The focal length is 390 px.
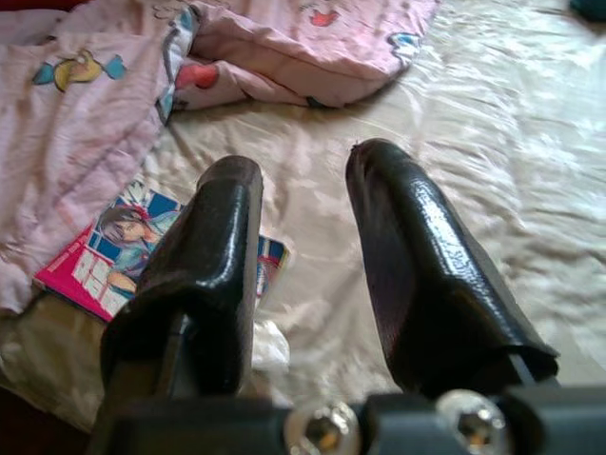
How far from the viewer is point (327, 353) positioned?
1.174ft

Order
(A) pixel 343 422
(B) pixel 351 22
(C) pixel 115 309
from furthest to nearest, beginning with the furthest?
1. (B) pixel 351 22
2. (C) pixel 115 309
3. (A) pixel 343 422

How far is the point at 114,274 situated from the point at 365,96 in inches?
17.41

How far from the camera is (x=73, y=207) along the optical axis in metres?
0.419

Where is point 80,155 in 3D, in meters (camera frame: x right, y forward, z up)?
(-0.256, 0.435, 0.082)

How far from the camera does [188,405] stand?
5.7 centimetres

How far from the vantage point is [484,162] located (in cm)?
54.1

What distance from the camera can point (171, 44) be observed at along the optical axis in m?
0.528

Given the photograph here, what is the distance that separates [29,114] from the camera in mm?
483

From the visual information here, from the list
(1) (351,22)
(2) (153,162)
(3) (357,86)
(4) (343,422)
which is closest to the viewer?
(4) (343,422)

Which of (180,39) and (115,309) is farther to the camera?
(180,39)

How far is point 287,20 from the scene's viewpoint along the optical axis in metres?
0.748

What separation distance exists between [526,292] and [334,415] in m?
0.430

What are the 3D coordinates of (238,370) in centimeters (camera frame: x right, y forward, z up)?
(-1.4, 8.3, -3.1)

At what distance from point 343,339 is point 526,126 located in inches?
18.68

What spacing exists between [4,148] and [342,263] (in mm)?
423

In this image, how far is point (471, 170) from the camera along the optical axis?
52.8 cm

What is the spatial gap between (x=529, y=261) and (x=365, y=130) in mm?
280

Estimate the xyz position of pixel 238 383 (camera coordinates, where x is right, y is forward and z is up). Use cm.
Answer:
(-1.5, 8.5, -3.5)

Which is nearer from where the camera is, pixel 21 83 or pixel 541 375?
pixel 541 375

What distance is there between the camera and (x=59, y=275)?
37.9 centimetres

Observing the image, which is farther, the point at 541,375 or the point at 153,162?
the point at 153,162

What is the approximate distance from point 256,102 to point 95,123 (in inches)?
9.24
